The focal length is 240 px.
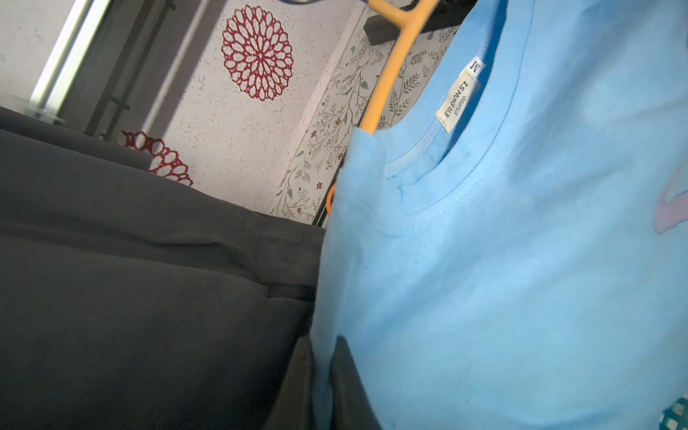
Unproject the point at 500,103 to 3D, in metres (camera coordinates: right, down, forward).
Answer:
(0.091, -0.054, 0.126)

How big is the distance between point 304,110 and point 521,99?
0.549 meters

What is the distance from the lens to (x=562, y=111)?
117 mm

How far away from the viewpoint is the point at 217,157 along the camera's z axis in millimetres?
534

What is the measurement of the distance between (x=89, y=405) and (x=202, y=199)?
0.727 feet

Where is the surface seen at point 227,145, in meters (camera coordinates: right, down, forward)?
(-0.222, -0.141, 0.537)

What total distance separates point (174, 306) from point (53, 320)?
69 millimetres

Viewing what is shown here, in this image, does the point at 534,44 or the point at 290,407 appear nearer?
the point at 290,407

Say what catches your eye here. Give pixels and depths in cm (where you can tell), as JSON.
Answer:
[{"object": "t-shirt", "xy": [502, 260], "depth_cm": 10.4}, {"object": "orange hanger", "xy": [385, 82]}]

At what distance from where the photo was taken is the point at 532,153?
0.118 m

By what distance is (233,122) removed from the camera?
52.7 centimetres

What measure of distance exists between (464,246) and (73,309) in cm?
24.2

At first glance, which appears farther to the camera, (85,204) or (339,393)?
(85,204)

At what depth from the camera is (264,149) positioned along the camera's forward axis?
23.22 inches

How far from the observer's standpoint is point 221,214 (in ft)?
1.109

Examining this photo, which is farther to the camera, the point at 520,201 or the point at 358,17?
the point at 358,17

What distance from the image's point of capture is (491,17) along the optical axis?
0.131 metres

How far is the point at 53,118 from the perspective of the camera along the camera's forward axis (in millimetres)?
338
